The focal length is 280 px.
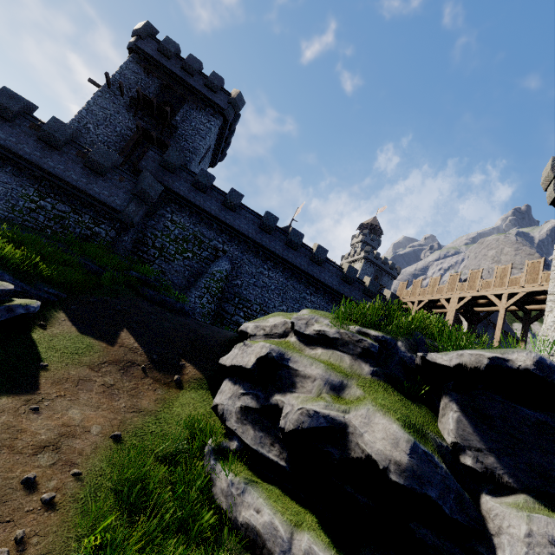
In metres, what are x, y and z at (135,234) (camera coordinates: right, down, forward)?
(-11.38, -3.44, 22.27)

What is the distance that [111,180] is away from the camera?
19.6 m

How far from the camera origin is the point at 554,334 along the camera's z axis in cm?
1380

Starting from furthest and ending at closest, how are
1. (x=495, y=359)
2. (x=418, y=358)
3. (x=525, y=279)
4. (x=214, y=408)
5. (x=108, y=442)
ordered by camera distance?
(x=525, y=279) → (x=214, y=408) → (x=108, y=442) → (x=418, y=358) → (x=495, y=359)

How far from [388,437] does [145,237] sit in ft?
74.4

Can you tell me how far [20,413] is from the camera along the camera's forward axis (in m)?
6.49

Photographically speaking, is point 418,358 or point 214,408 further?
point 214,408

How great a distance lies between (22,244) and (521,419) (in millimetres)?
18108

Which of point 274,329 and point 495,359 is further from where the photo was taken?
point 274,329

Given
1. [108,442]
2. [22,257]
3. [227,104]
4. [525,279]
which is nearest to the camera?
[108,442]

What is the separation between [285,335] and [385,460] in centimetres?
464

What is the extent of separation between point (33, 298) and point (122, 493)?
875 cm

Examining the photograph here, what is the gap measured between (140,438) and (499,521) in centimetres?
836

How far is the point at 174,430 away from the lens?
29.4 feet

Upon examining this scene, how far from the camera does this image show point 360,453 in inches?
225

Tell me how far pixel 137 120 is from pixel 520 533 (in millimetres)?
33017

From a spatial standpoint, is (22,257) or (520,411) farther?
(22,257)

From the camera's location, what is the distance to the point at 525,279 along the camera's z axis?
1991 centimetres

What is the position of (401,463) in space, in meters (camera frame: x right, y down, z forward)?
(2.35, 3.51, 5.24)

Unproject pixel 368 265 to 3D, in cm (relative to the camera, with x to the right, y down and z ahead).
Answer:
(2198, -284, 6731)

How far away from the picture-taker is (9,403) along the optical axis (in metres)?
6.54

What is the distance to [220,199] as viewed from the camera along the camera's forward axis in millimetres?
25203

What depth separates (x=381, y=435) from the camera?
5621mm
